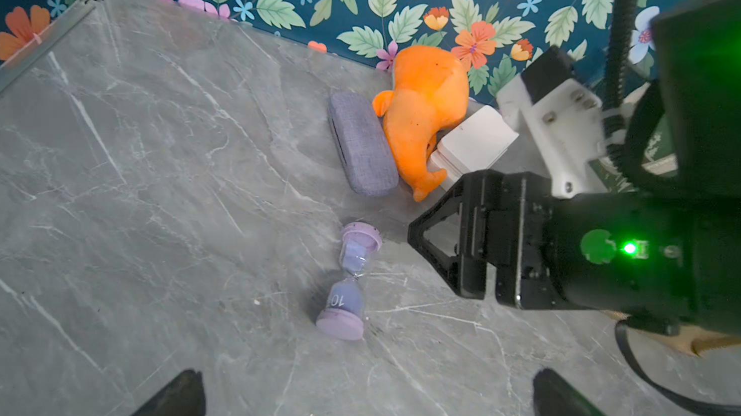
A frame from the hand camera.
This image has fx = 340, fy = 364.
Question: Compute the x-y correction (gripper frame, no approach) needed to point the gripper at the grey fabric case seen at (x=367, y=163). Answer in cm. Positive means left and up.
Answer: [0.7, -6.1]

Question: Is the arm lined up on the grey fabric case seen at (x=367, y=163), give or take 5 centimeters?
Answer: nope

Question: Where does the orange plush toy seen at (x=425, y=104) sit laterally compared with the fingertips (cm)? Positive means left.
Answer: -6.7

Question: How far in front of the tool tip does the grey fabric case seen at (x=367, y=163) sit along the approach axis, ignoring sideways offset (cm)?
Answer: 30.9

